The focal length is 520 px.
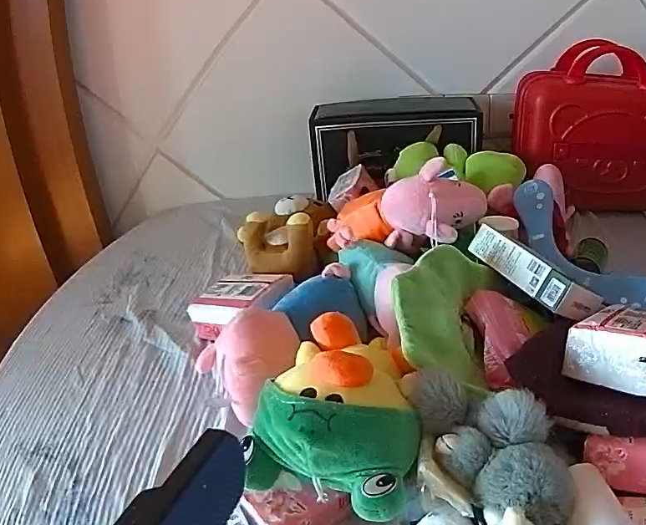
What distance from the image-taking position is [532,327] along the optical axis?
18.14 inches

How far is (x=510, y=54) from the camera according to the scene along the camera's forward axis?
825 millimetres

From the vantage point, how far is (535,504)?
0.291 m

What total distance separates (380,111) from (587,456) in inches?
24.54

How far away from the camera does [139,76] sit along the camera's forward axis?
865mm

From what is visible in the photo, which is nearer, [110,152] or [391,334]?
[391,334]

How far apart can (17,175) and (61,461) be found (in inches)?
21.48

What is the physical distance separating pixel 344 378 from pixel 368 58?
65.6cm

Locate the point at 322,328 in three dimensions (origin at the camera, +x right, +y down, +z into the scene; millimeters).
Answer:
(-1, 56, 445)

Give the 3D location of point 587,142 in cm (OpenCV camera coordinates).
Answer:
(41.4, -20.0, 73.3)

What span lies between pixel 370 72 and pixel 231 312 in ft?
1.669

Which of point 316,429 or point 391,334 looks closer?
point 316,429

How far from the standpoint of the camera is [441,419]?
35.2 centimetres

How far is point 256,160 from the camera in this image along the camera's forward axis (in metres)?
0.951

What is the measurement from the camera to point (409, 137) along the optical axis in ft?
2.582

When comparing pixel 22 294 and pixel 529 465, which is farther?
pixel 22 294

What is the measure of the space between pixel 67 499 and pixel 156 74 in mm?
703

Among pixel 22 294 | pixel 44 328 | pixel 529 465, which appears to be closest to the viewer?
pixel 529 465

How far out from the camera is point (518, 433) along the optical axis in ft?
1.071

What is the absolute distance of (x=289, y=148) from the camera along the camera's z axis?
0.936 metres

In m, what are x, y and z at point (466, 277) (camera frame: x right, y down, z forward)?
(0.144, 0.015, 0.503)

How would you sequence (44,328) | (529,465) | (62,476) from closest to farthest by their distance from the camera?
1. (529,465)
2. (62,476)
3. (44,328)
